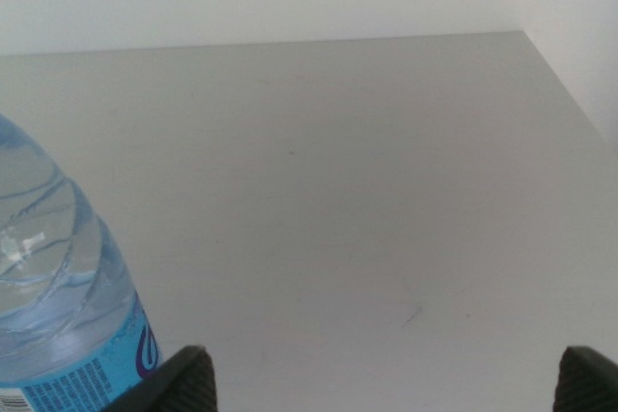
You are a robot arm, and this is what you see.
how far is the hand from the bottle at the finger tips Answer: Roughly 4.9 inches.
